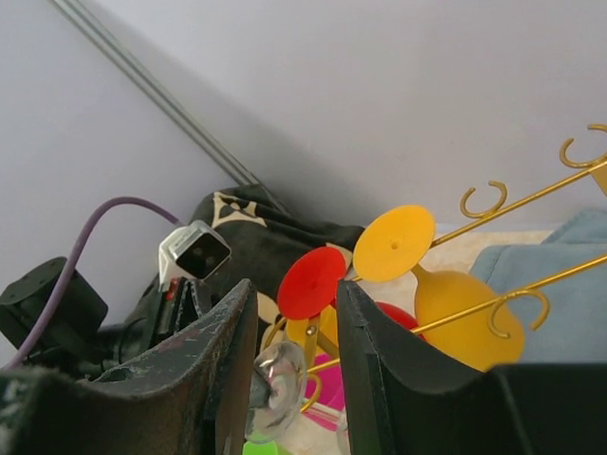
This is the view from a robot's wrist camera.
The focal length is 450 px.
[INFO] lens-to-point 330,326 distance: 13.9 in
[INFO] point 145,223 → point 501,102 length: 28.6 in
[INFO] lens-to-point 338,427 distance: 21.7 in
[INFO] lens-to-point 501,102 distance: 22.3 in
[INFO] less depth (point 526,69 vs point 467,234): Point 526,69
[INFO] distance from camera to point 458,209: 31.0 in
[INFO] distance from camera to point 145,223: 37.6 in
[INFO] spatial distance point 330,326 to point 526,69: 15.4 in
